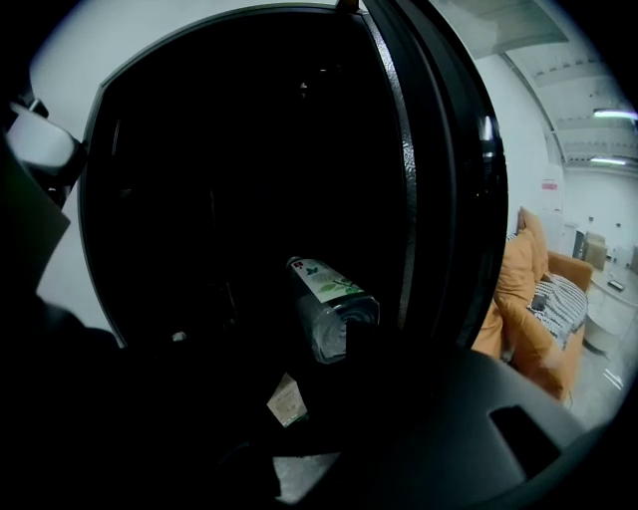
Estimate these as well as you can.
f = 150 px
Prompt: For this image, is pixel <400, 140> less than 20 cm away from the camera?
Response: Yes

